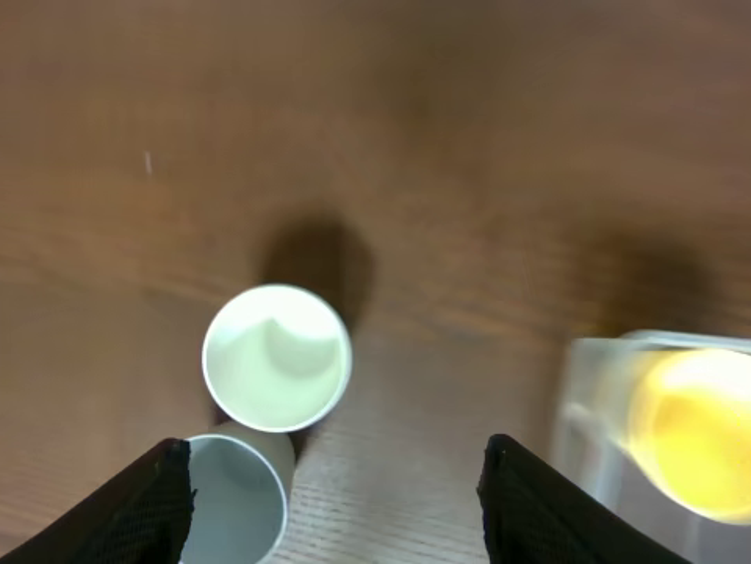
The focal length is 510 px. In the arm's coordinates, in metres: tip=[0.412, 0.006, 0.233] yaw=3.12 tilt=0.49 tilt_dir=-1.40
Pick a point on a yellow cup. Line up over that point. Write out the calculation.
Yellow cup: pixel (722, 412)
Going straight down, the gripper lands at: (363, 352)
Gap right in the picture ≈ 0.173 m
Gap up in the picture ≈ -0.018 m
Picture right, in the arm's axes = (cos(yaw), sin(yaw)) = (cos(3.12), sin(3.12)) = (-1.000, 0.022)
Picture up, in the arm's axes = (-sin(yaw), cos(yaw)) = (-0.022, -1.000)
Move = gap right × picture right + gap up × picture up = 0.173 × (-1.000, 0.022) + (-0.018) × (-0.022, -1.000) = (-0.173, 0.022) m
Goal = tip + move = (0.412, 0.006) + (-0.173, 0.022) = (0.239, 0.028) m
Distance to move = √((-0.173)² + 0.022²) = 0.174 m
Lined up before the move (within 0.02 m)? 0.174 ≥ 0.02, so no
